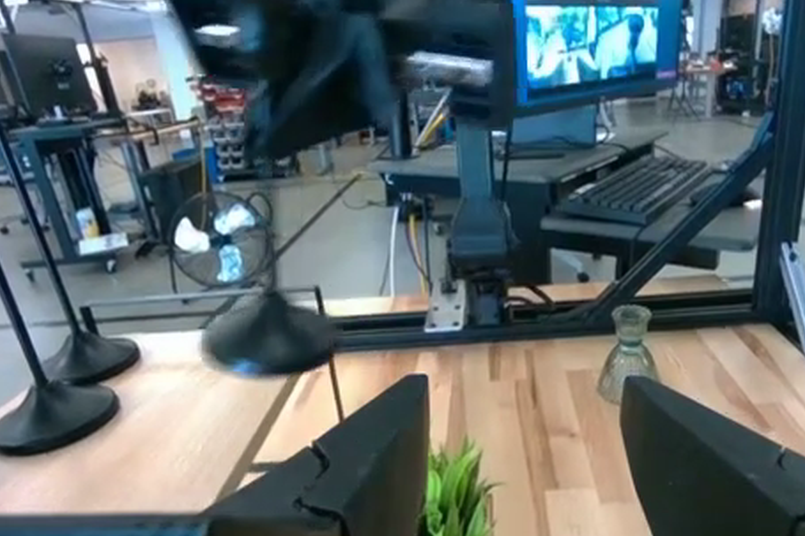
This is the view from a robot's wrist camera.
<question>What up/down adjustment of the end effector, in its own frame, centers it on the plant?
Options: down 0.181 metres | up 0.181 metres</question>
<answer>down 0.181 metres</answer>
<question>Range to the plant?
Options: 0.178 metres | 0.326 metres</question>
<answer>0.326 metres</answer>
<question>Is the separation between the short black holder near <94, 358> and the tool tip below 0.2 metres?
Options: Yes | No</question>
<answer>No</answer>
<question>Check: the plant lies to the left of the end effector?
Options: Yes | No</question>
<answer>Yes</answer>
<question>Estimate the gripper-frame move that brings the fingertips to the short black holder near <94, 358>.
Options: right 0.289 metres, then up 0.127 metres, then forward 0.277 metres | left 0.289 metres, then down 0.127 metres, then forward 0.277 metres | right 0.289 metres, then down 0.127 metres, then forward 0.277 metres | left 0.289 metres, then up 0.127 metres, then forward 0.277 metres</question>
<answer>left 0.289 metres, then down 0.127 metres, then forward 0.277 metres</answer>
